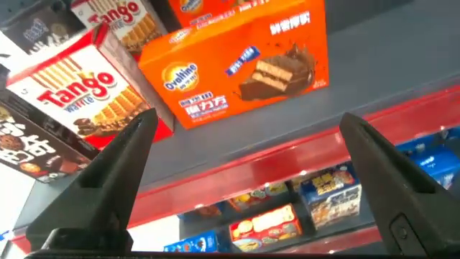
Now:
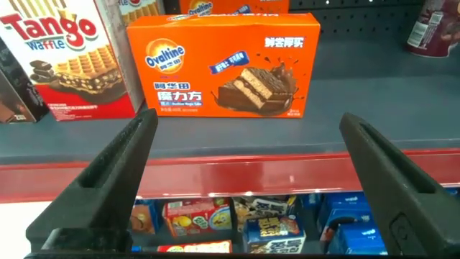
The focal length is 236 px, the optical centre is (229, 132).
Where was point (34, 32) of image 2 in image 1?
[66, 98]
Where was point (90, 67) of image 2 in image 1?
[120, 109]
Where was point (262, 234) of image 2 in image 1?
[319, 193]
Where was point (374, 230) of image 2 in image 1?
[432, 158]
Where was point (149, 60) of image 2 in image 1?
[167, 85]
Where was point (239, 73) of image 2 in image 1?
[254, 67]
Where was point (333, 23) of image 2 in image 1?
out of view
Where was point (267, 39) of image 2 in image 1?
[271, 27]
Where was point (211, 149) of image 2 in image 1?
[251, 147]
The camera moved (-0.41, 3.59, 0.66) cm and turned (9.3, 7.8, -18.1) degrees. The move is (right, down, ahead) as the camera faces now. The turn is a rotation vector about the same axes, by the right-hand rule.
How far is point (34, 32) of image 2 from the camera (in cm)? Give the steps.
In image 1: (66, 98)
Lens distortion: small
Corrected for the turn = (66, 98) rotated by (-9.3, -7.8, 18.1) degrees = (35, 77)
Shift in y = 77 - 32 = 45 px
Pixels from centre = 77 - 132 = -55 px
Depth = (focal length * move down - pixels from centre * move ahead) / shift = (236 * 3.59 - (-55) * 0.66) / 45 = (847.24 - (-36.3)) / 45 = 883.54 / 45 = 19.6 cm
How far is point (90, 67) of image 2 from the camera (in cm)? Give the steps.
In image 1: (120, 109)
Lens distortion: small
Corrected for the turn = (120, 109) rotated by (-9.3, -7.8, 18.1) degrees = (88, 107)
Shift in y = 107 - 67 = 40 px
Pixels from centre = 107 - 132 = -25 px
Depth = (focal length * move down - pixels from centre * move ahead) / shift = (236 * 3.59 - (-25) * 0.66) / 40 = (847.24 - (-16.5)) / 40 = 863.74 / 40 = 21.6 cm
